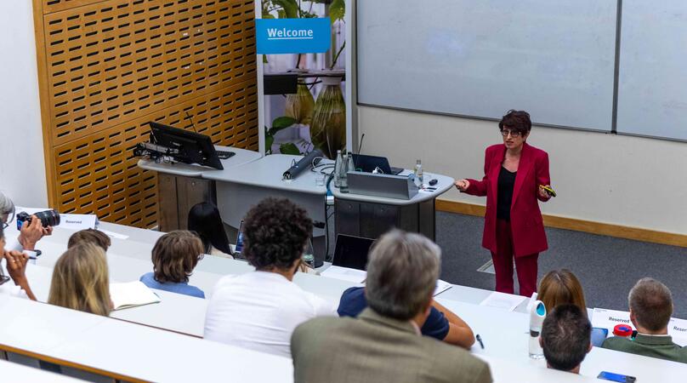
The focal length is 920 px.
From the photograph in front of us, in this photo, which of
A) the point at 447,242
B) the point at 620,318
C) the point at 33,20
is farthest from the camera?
the point at 447,242

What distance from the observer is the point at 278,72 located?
8.34 m

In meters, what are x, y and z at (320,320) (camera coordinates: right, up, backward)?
(-0.05, -0.28, -2.02)

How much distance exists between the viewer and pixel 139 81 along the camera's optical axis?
7.22m

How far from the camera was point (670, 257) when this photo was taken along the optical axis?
685cm

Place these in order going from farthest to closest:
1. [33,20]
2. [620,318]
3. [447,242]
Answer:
1. [447,242]
2. [33,20]
3. [620,318]

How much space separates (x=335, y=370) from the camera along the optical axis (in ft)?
6.42

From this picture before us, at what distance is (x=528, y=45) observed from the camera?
7410mm

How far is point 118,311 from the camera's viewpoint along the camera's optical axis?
3.69 meters

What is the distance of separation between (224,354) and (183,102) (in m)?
5.36

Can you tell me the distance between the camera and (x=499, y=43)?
7.54m

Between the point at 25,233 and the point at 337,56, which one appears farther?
the point at 337,56

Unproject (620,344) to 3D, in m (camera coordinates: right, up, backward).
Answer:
(1.04, -0.57, -3.45)

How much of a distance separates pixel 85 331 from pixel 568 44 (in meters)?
5.26

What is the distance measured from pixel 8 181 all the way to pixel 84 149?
63 centimetres

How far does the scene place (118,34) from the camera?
695cm

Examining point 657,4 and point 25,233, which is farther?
point 657,4

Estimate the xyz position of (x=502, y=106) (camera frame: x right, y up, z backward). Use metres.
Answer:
(1.32, 0.70, -7.64)

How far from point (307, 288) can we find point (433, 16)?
159 inches

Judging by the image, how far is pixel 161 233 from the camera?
626 centimetres

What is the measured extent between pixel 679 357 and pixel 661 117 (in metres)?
3.95

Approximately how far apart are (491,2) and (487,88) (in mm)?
703

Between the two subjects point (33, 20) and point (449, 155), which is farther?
point (449, 155)
